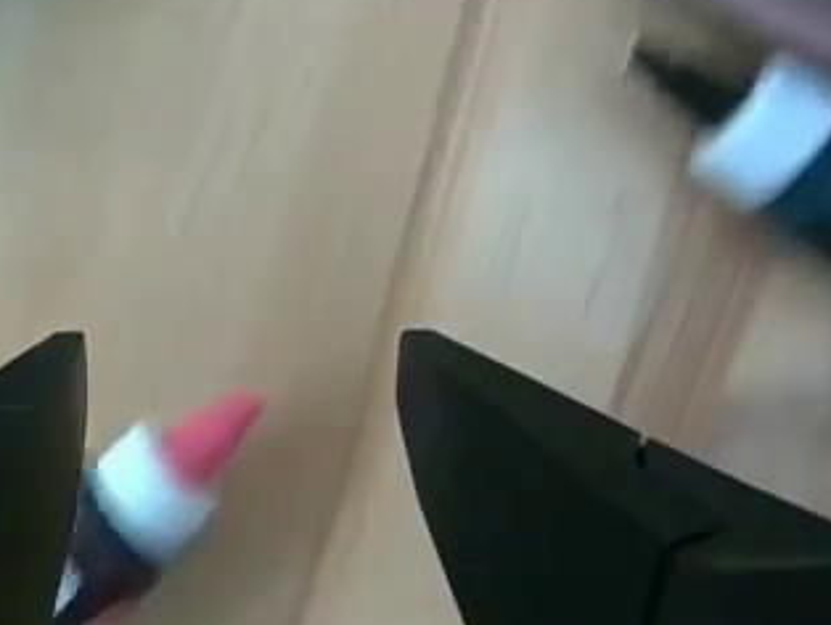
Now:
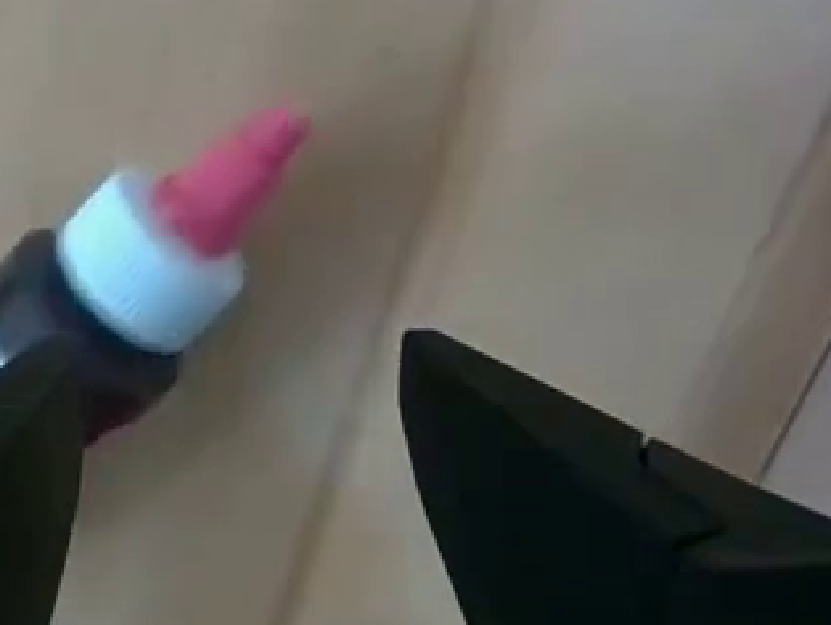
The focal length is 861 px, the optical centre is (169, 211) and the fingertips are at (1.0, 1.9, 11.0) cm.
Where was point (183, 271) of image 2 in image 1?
[176, 496]
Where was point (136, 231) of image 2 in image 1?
[149, 462]
